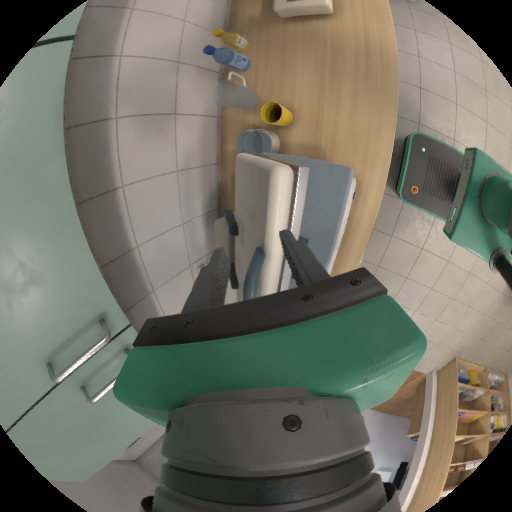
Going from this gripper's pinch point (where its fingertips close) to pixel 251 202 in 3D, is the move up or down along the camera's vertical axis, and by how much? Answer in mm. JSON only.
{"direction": "up", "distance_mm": 89}

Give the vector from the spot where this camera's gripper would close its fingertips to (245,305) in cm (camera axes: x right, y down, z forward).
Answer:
(-0.2, 2.7, -11.2)

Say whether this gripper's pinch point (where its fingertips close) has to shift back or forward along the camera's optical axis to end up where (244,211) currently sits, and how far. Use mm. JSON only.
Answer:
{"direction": "forward", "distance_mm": 200}

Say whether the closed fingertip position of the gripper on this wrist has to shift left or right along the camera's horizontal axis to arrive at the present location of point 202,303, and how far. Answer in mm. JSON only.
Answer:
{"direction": "left", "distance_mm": 29}

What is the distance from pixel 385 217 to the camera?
3.753 feet

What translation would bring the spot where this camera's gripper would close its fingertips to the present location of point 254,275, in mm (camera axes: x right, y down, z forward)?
(0, 32, 55)

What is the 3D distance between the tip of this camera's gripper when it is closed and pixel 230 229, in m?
0.303

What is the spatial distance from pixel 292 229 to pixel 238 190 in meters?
0.219

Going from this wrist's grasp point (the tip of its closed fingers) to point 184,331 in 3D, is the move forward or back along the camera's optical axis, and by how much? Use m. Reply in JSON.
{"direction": "back", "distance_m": 0.118}

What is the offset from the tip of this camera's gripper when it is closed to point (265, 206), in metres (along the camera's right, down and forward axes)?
(0.015, -0.063, 0.066)

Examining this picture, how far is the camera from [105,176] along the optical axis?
13.37 inches

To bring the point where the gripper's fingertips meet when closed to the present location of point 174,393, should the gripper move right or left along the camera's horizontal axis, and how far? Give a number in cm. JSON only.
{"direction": "left", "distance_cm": 2.2}

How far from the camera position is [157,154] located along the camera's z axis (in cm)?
44.9

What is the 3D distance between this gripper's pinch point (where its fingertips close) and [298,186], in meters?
0.114

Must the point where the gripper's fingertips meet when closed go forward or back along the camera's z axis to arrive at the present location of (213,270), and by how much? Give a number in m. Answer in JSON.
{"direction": "back", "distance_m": 0.047}

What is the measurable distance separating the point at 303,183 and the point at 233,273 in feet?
1.476

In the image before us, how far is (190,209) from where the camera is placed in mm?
659

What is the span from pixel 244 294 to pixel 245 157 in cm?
27.3

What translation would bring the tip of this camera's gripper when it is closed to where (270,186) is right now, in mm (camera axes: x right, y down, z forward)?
(21, -84, 43)

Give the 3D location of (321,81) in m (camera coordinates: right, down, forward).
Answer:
(0.196, -0.521, 0.350)
